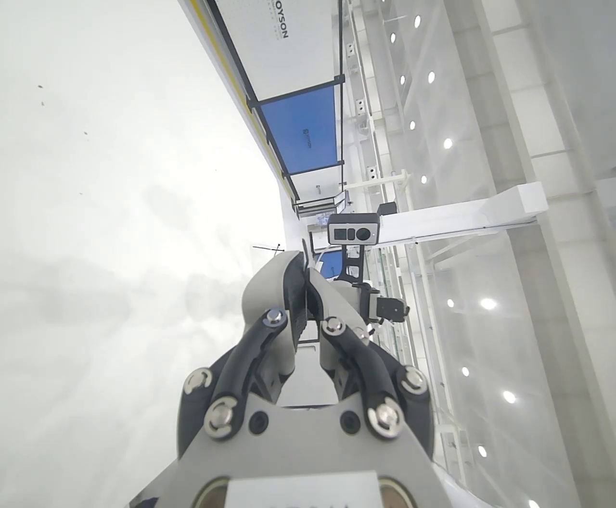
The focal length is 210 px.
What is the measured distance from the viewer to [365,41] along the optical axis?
436.9 centimetres

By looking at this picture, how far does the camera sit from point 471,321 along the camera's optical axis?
3.444 meters

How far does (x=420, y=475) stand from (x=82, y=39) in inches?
12.34

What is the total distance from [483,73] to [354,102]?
1950 millimetres

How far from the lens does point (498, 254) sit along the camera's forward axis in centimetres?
290.8

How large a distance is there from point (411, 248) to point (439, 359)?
2.223m

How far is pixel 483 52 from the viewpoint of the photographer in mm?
2789

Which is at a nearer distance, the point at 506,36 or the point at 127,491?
the point at 127,491

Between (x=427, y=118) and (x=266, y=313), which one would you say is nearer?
(x=266, y=313)

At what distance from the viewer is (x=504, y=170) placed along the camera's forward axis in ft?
9.005

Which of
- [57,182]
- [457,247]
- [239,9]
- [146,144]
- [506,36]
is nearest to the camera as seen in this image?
[57,182]

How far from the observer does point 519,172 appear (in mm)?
2612

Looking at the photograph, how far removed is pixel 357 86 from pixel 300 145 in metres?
3.066

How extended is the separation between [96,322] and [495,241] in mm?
3967

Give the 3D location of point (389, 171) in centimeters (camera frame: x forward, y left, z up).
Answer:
(439.6, -181.4, 175.9)

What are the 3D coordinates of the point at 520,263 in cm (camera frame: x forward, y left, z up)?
(267.6, -273.5, -8.1)

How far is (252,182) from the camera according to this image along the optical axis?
0.515m

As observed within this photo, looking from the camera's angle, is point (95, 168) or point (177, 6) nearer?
point (95, 168)

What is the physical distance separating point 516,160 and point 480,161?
1.208ft

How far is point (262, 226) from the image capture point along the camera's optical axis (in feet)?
1.830

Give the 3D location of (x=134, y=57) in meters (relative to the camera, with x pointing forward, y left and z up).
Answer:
(0.211, 0.164, 0.196)

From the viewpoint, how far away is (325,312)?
0.092 meters

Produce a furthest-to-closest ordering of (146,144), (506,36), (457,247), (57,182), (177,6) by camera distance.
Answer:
1. (457,247)
2. (506,36)
3. (177,6)
4. (146,144)
5. (57,182)
